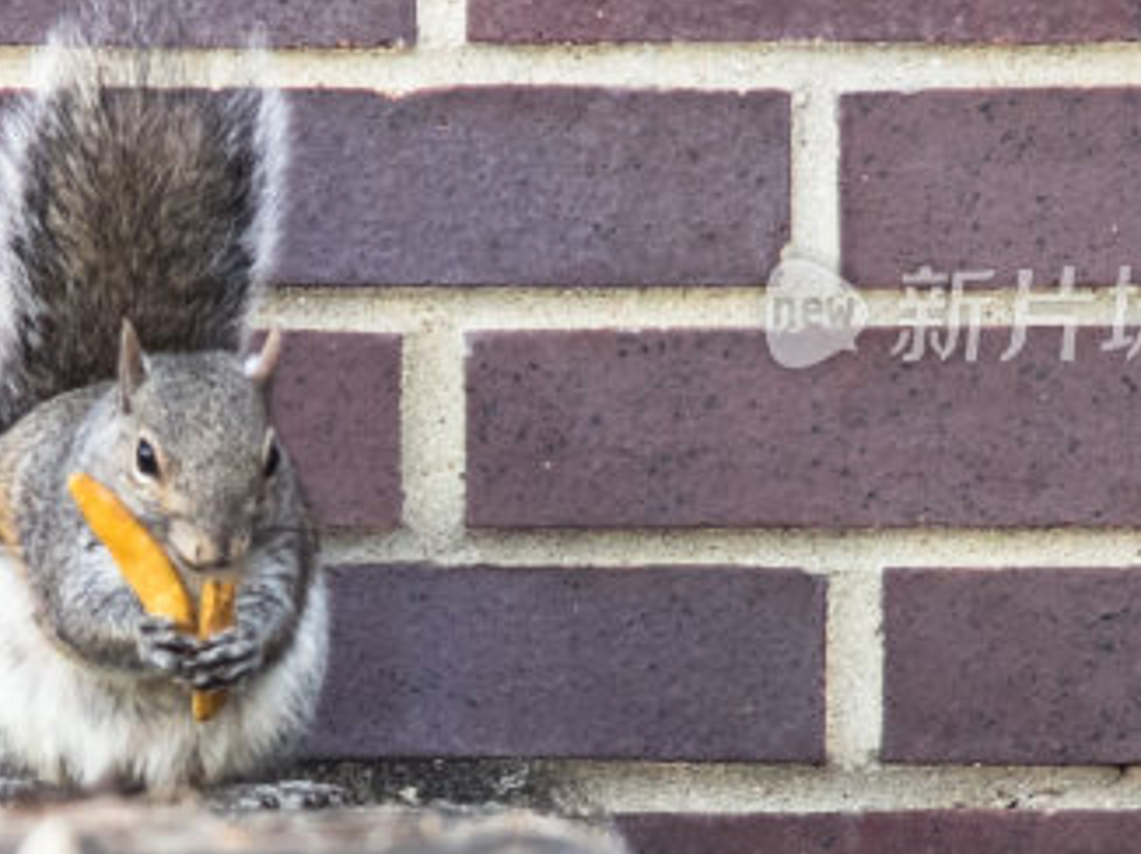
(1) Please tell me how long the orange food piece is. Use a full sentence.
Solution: The span of the orange food piece along its longest direction is 73 mm.
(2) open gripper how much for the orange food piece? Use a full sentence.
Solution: The real width of the orange food piece is roughly 13 mm.
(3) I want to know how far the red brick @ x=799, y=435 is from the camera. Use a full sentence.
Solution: Seen from the camera, the red brick @ x=799, y=435 lies at a depth of 1102 mm.
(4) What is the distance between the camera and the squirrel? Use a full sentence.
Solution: The image puts the squirrel at a depth of 1073 mm.
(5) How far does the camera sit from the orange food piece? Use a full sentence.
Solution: The image puts the orange food piece at a depth of 997 mm.
